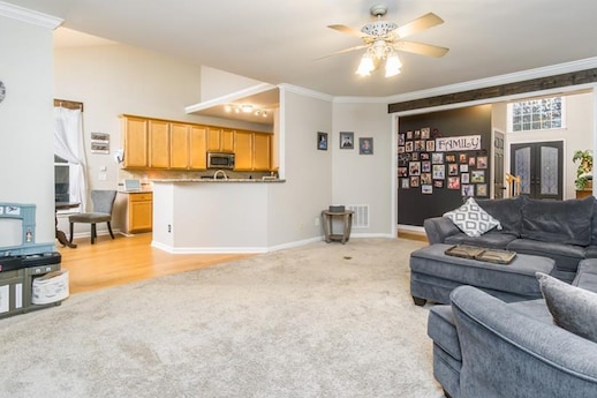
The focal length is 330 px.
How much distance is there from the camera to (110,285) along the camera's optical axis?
354 cm

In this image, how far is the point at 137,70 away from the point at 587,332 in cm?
775

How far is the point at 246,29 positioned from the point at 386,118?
3.50 m

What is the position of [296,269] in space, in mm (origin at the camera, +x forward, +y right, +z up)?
(4040, -13, -836)

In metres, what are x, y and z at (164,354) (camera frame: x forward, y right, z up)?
(2.18, -0.84, -0.98)

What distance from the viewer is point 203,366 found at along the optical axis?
2053 millimetres

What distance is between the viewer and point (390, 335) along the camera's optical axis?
7.80ft

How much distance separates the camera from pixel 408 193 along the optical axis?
688 centimetres

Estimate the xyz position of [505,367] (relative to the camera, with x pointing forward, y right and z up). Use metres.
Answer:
(1.13, 0.71, -0.57)

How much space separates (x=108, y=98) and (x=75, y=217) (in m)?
2.42

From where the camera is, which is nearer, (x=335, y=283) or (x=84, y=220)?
(x=335, y=283)

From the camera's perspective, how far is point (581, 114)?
26.4 ft

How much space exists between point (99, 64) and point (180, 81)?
1.56m

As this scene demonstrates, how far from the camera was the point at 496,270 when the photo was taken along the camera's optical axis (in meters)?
2.47

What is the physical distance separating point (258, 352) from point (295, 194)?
3.30 meters

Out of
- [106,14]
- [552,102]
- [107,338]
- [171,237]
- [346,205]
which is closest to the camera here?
[107,338]

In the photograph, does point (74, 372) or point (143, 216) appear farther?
point (143, 216)

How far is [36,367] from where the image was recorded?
6.78 ft

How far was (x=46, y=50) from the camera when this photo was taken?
3027 millimetres

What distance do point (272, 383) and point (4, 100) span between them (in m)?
3.12

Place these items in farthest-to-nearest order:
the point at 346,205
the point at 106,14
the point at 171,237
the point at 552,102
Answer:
the point at 552,102 → the point at 346,205 → the point at 171,237 → the point at 106,14

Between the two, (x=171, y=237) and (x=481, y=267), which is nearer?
(x=481, y=267)

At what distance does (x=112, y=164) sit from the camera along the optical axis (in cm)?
661
